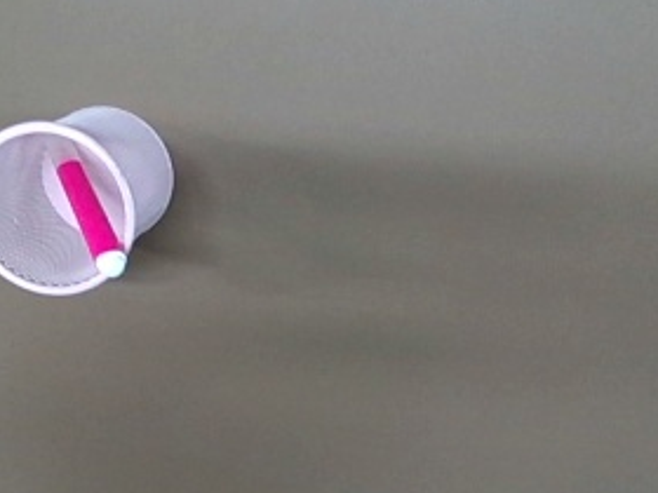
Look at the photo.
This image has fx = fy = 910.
**Question:** For this image, determine the depth of the pink cup at pixel (x=146, y=167). Report lengths in inches. A rough figure will do.
**Answer:** Around 20 inches

**Question:** Checking: how far is the surface at (x=468, y=336) from my camera right now? Report lengths in inches. A rough figure will do.
**Answer:** Around 22 inches

**Question:** the depth at the surface at (x=529, y=186)? Report lengths in inches. A rough figure will do.
**Answer:** Around 21 inches

**Question:** Measure the straight-line distance from the surface at (x=513, y=468) to the pink cup at pixel (x=146, y=167). Report lengths in inches. A rough figure will do.
**Answer:** Around 12 inches

